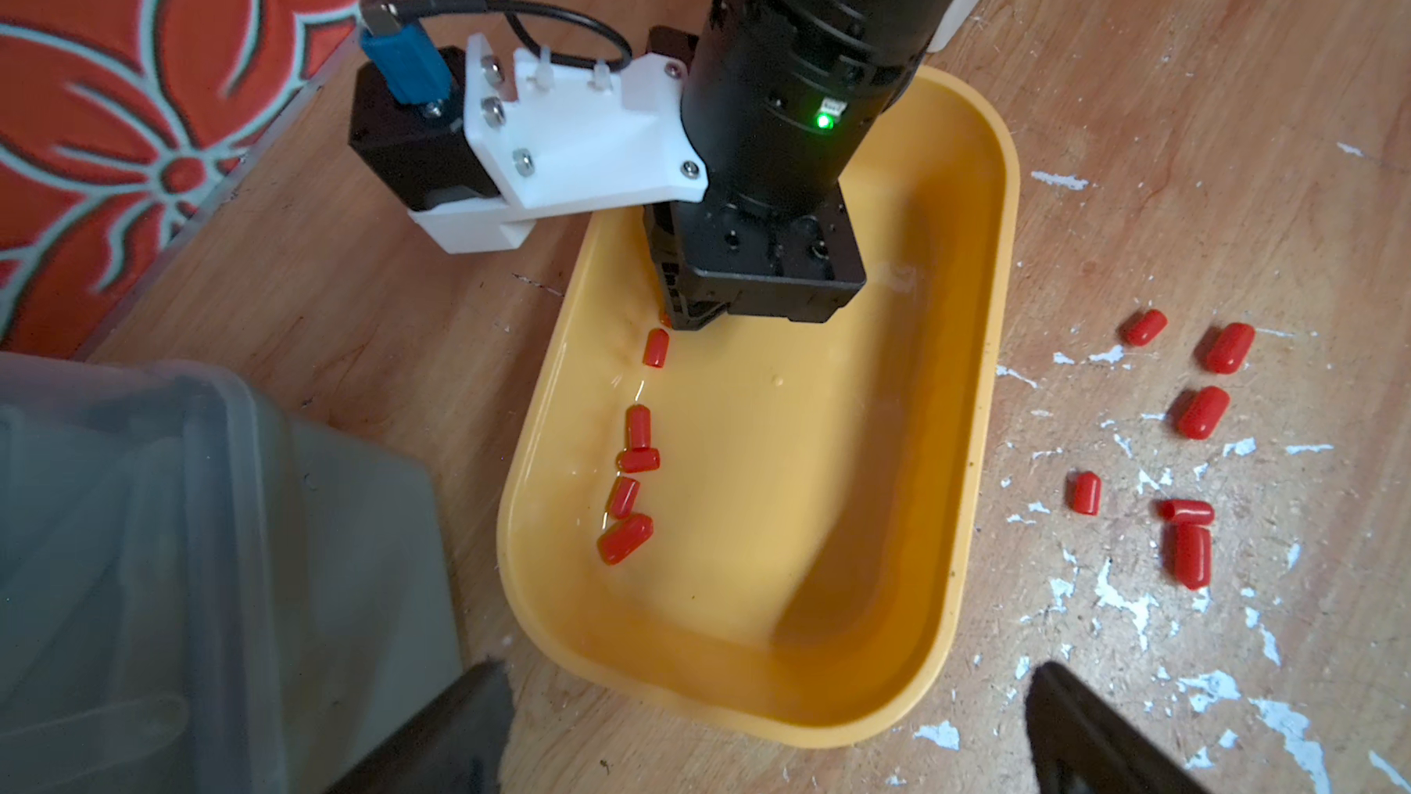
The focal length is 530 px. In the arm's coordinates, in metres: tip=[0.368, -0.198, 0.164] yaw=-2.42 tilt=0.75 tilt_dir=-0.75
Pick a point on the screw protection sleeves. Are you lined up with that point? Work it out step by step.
Screw protection sleeves: at (639, 461)
Where the gripper would land if lowered straight down: (789, 605)
Gap right in the image ≈ -0.071 m
Gap up in the image ≈ 0.061 m
Image right, in the arm's axes = (cos(yaw), sin(yaw)) = (cos(-2.42), sin(-2.42)) = (-0.751, -0.661)
Image up, in the arm's axes = (-sin(yaw), cos(yaw)) = (0.661, -0.751)
Move = gap right × image right + gap up × image up = -0.071 × (-0.751, -0.661) + 0.061 × (0.661, -0.751) = (0.094, 0.001) m
New position = tip + move = (0.368, -0.198) + (0.094, 0.001) = (0.462, -0.197) m
Length of the move = √(0.094² + 0.001²) = 0.094 m
Lined up (within 0.02 m)? 0.094 ≥ 0.02, so no
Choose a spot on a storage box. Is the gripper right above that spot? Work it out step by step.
Storage box: at (971, 461)
Where the gripper would land if lowered straight down: (789, 605)
Gap right in the image ≈ 0.068 m
Gap up in the image ≈ 0.051 m
Image right, in the arm's axes = (cos(yaw), sin(yaw)) = (cos(-2.42), sin(-2.42)) = (-0.751, -0.661)
Image up, in the arm's axes = (-sin(yaw), cos(yaw)) = (0.661, -0.751)
Move = gap right × image right + gap up × image up = 0.068 × (-0.751, -0.661) + 0.051 × (0.661, -0.751) = (-0.017, -0.083) m
New position = tip + move = (0.368, -0.198) + (-0.017, -0.083) = (0.351, -0.281) m
Length of the move = √((-0.017)² + (-0.083)²) = 0.085 m
Lined up (within 0.02 m)? 0.085 ≥ 0.02, so no
